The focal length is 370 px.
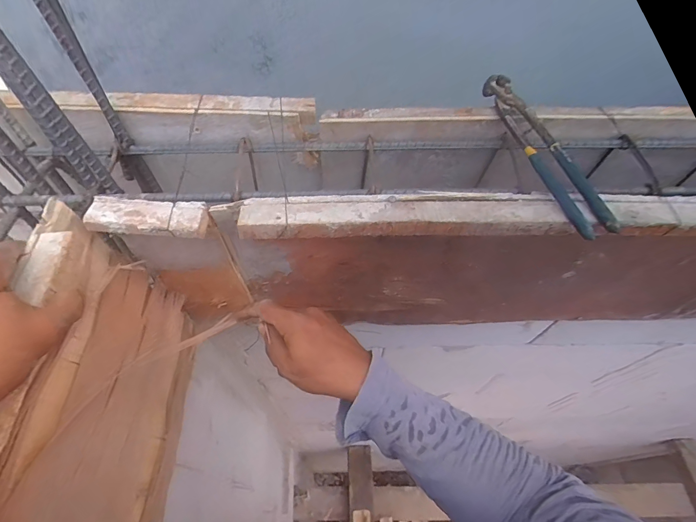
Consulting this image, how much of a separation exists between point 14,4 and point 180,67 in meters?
0.38

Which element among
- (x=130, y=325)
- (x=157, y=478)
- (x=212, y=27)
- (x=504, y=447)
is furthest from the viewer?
(x=212, y=27)

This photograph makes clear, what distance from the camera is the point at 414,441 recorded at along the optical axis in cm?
35.7

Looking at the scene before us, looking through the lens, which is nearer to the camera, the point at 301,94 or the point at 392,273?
the point at 392,273

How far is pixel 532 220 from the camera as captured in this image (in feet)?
1.15

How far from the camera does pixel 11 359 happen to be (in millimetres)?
231

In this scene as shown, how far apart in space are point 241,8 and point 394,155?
2.649ft

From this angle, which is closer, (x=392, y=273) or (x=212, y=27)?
(x=392, y=273)

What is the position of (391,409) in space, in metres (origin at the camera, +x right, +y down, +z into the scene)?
(0.042, 0.143, 0.356)

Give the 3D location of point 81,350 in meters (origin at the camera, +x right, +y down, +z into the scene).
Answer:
(-0.252, 0.084, 0.349)

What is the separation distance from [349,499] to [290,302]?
1.92 meters

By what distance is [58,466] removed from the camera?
1.032 ft

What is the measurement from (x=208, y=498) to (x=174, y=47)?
113.4 centimetres

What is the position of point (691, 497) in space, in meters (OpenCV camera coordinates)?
(1.690, 1.162, 1.816)

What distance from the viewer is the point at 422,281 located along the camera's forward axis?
50.3cm

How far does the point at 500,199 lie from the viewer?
369 millimetres

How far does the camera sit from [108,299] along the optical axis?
15.22 inches

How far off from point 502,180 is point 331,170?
0.21 meters

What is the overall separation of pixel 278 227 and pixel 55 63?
1190mm

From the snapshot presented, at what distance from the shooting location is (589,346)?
770mm

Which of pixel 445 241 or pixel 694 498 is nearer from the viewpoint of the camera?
pixel 445 241

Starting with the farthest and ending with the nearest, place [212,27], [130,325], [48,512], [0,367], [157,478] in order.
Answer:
1. [212,27]
2. [157,478]
3. [130,325]
4. [48,512]
5. [0,367]

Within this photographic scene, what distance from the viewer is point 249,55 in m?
1.07
